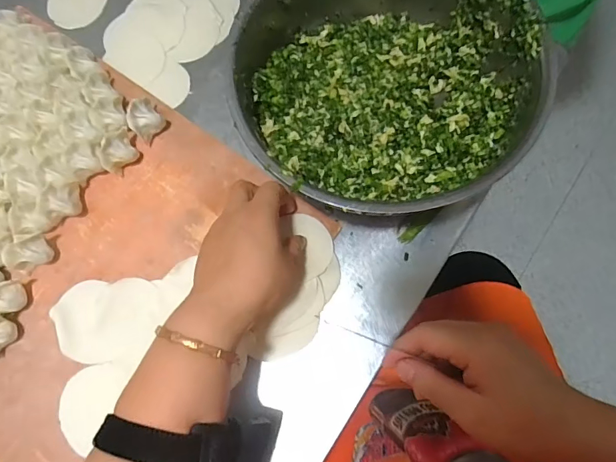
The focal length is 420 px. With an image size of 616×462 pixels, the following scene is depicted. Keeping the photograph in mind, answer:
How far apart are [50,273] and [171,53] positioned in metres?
0.274

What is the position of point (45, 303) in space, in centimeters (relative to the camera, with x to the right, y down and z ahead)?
(-25.5, 7.0, 41.1)

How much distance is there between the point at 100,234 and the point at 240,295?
0.207m

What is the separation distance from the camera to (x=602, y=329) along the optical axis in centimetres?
96.2

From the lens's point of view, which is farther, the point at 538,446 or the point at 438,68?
the point at 438,68

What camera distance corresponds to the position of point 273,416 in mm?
383

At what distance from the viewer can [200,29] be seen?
19.33 inches

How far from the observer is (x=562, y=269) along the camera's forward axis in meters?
1.001

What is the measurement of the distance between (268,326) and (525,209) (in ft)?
2.900

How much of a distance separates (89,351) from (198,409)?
0.177m

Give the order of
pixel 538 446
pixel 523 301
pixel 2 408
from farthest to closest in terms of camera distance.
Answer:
1. pixel 523 301
2. pixel 2 408
3. pixel 538 446

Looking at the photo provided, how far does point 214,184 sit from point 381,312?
211 mm

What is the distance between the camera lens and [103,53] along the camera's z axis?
49.6cm

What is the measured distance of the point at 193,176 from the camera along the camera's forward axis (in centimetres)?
43.7

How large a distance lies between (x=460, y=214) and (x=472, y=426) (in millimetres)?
208

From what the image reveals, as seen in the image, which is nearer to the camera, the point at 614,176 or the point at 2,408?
the point at 2,408

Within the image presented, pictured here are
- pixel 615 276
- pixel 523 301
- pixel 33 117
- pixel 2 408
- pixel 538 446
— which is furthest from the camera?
pixel 615 276

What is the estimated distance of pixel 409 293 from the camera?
41.1cm

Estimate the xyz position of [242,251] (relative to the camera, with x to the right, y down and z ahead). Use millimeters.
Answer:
(-49, 15, 320)

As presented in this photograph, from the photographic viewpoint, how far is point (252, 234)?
0.329 m

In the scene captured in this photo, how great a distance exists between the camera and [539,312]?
3.318ft

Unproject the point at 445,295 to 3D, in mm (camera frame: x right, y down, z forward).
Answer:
(201, 95, 614)

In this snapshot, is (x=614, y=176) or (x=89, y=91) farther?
(x=614, y=176)
